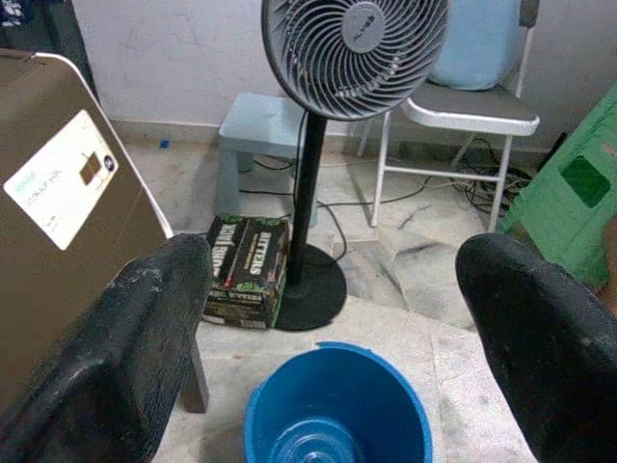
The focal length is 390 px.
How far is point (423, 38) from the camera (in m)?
0.549
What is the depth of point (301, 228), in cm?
88.2
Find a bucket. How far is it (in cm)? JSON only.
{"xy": [334, 409], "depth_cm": 76.4}
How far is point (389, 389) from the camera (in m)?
0.645
